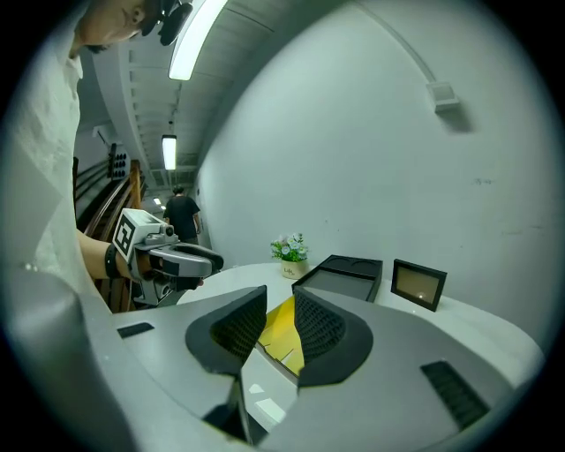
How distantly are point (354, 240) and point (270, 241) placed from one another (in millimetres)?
579

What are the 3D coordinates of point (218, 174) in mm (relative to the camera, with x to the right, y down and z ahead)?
(-832, -629, 1574)

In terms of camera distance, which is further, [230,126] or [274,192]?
[230,126]

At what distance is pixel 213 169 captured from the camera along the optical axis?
171.6 cm

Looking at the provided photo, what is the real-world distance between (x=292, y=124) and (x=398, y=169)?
21.72 inches

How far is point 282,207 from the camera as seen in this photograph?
0.787 m

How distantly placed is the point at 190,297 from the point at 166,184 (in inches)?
158.52

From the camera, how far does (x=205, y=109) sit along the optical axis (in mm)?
1359

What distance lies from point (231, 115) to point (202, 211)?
2.188 m

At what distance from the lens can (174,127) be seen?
1.454 meters

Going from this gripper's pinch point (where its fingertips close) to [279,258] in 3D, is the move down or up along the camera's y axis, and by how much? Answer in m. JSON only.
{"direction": "down", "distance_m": 0.103}

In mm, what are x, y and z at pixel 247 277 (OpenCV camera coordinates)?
(-171, 267, 611)

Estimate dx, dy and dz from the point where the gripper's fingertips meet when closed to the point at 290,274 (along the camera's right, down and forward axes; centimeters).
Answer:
(3.8, 16.4, 43.5)

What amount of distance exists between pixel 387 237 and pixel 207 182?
2477mm

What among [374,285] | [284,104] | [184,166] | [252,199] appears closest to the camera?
[374,285]

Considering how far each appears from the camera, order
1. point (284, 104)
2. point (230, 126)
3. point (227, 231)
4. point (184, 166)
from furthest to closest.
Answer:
1. point (184, 166)
2. point (227, 231)
3. point (230, 126)
4. point (284, 104)

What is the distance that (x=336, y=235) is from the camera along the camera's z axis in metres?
0.553

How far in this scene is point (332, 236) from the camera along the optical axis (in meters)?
0.571

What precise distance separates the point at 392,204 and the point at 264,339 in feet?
1.808

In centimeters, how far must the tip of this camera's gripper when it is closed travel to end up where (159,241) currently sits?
21.9

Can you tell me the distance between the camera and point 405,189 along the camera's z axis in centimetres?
33.4

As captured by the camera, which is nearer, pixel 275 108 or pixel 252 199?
pixel 275 108

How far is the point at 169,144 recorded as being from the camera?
142.5cm

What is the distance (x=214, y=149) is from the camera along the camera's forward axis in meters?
1.616

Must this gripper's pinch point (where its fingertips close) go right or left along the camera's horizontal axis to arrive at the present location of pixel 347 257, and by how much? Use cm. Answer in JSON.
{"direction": "right", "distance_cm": 26.2}

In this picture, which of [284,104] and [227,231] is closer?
[284,104]

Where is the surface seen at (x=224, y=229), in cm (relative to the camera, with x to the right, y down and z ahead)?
(-77.4, 9.5, 169.2)
